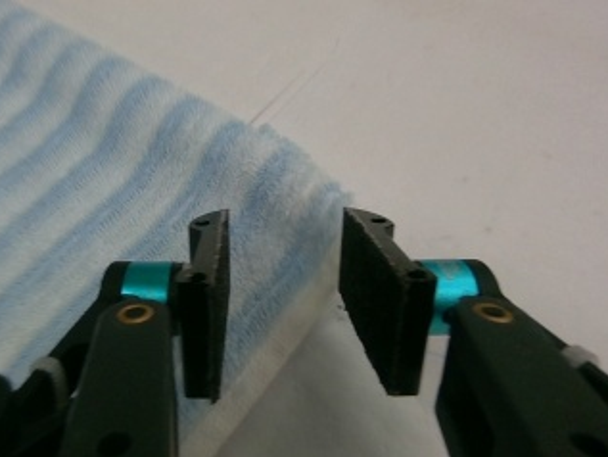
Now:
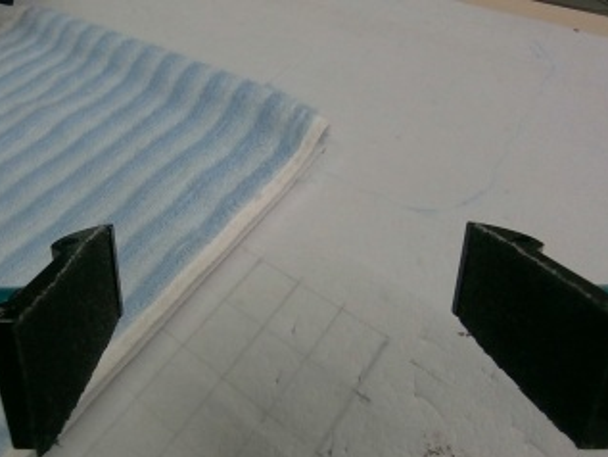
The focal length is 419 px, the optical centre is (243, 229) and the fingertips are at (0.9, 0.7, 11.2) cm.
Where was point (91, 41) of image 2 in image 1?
out of view
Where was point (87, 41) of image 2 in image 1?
out of view
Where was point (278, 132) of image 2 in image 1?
[280, 239]
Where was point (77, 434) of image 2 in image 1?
out of view
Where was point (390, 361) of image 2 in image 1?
out of view
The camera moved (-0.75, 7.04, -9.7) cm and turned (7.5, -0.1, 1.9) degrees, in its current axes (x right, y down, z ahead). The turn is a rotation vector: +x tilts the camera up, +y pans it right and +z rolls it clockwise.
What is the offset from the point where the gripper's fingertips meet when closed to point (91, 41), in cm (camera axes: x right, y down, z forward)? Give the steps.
In image 1: out of view, so can't triangulate
Depth by eye ≈ 28.4 cm
Right of the camera ≈ -10.4 cm
Down from the camera ≈ -12.9 cm
From the fingertips = (right, down, depth) − fingertips = (-10.4, -12.9, 28.4) − (0.9, 0.7, 11.2) = (-11.3, -13.6, 17.2) cm
Would closing now pinch that exact spot? no
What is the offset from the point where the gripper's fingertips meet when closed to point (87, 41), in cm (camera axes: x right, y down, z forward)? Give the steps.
In image 1: out of view, so can't triangulate
Depth by eye ≈ 28.6 cm
Right of the camera ≈ -10.7 cm
Down from the camera ≈ -13.0 cm
From the fingertips = (right, down, depth) − fingertips = (-10.7, -13.0, 28.6) − (0.9, 0.7, 11.2) = (-11.6, -13.7, 17.4) cm
Would closing now pinch that exact spot? no
